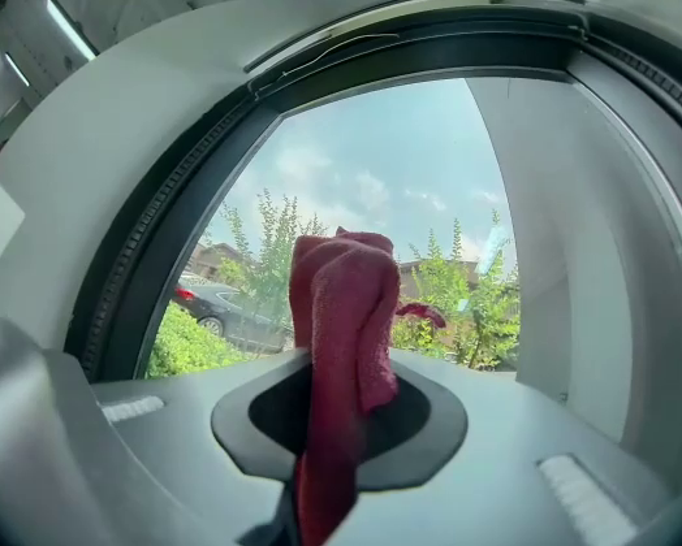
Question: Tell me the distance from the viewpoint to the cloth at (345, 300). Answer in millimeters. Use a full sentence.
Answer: Seen from the camera, the cloth at (345, 300) lies at a depth of 86 mm.

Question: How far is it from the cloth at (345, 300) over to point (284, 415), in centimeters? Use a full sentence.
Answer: The distance from the cloth at (345, 300) to point (284, 415) is 5.7 cm.

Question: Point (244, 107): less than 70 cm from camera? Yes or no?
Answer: yes

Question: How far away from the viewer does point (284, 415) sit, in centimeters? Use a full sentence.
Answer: Measured from the camera, point (284, 415) is 7.5 cm away.

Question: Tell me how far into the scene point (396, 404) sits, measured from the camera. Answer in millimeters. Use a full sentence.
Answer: Point (396, 404) lies at roughly 78 mm from the camera.

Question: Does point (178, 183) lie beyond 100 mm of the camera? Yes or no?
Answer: yes

